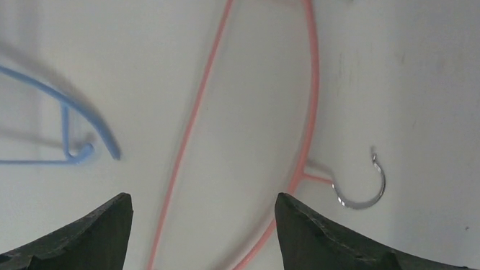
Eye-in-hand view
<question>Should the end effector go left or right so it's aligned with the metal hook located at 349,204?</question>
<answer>Right.</answer>
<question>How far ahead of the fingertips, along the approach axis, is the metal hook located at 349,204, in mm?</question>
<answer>77 mm.</answer>
